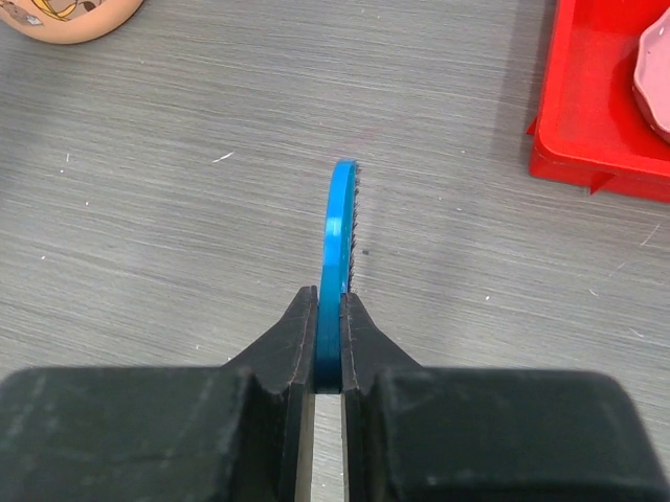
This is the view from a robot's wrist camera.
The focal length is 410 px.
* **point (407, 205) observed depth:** 41.1 centimeters.
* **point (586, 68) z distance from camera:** 43.2 centimeters.
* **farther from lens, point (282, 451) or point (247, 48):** Point (247, 48).
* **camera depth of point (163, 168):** 44.9 centimeters.
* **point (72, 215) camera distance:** 44.5 centimeters.
